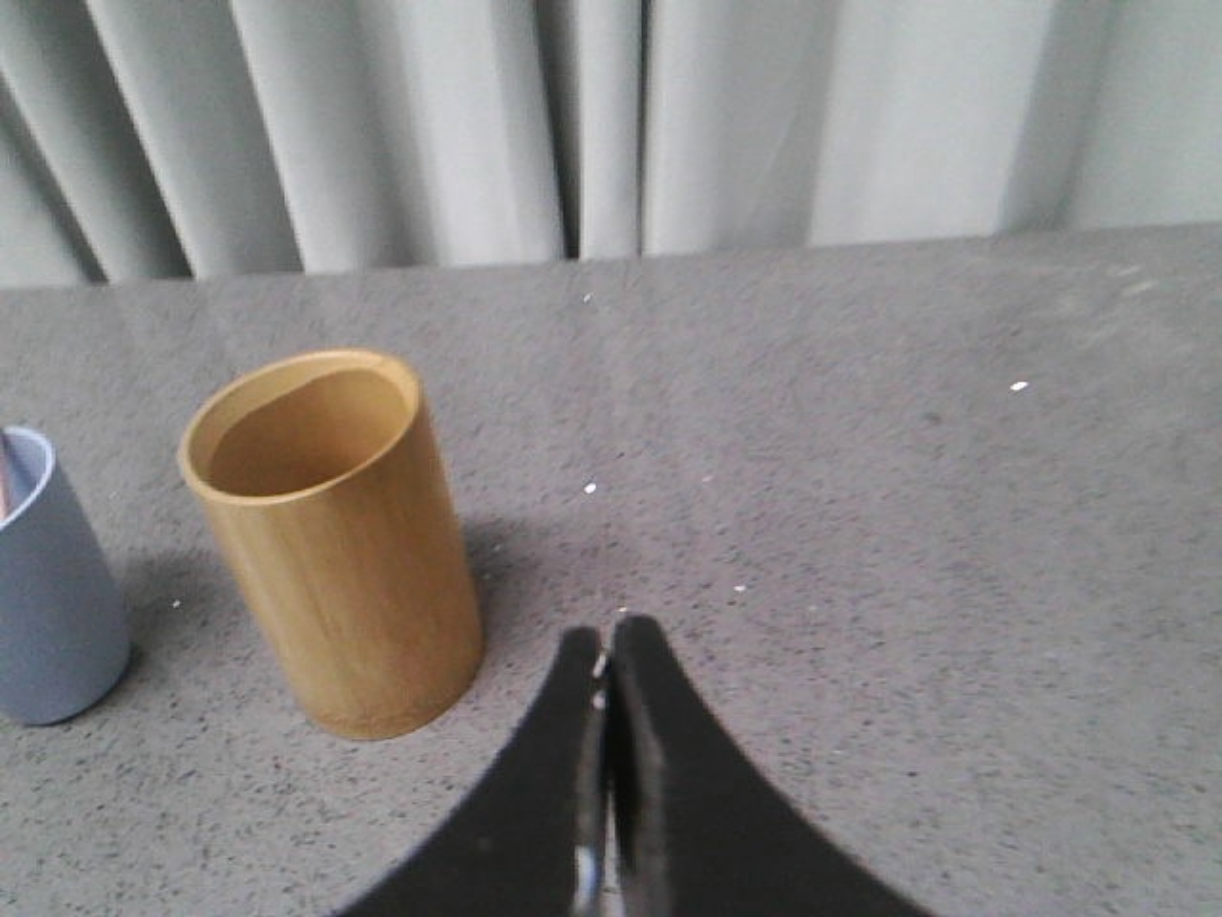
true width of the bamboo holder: 7.6 cm
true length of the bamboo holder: 14.7 cm
